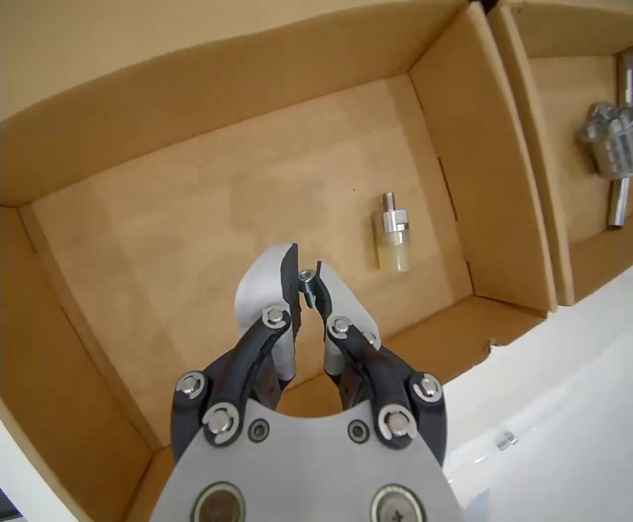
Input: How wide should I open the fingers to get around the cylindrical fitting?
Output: 25 millimetres
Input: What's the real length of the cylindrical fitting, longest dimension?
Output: 61 millimetres
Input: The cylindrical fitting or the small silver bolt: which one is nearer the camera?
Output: the small silver bolt
